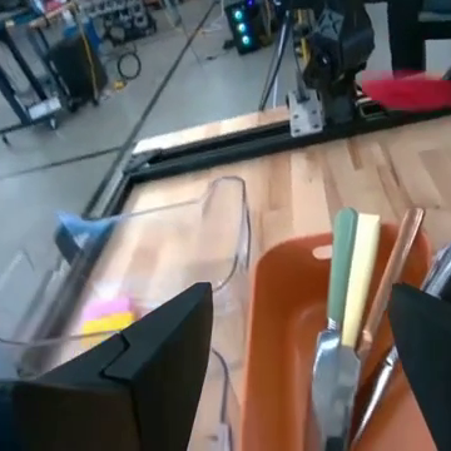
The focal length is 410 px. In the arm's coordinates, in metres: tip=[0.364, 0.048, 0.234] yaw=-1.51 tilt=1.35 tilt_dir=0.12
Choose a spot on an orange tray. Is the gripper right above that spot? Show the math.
Orange tray: at (276, 312)
Where the gripper would land: below the image
Gap right in the image ~ -0.048 m
Gap up in the image ~ 0.175 m
Image right, in the arm's axes = (cos(yaw), sin(yaw)) = (cos(-1.51), sin(-1.51)) = (0.061, -0.998)
Image up, in the arm's axes = (-sin(yaw), cos(yaw)) = (0.998, 0.061)
Move = gap right * image right + gap up * image up = -0.048 * (0.061, -0.998) + 0.175 * (0.998, 0.061) = (0.172, 0.059) m
New position = tip + move = (0.364, 0.048) + (0.172, 0.059) = (0.536, 0.107) m
Distance to move = sqrt(0.172**2 + 0.059**2) = 0.182 m
Lined up (within 0.02 m)? 0.182 >= 0.02, so no
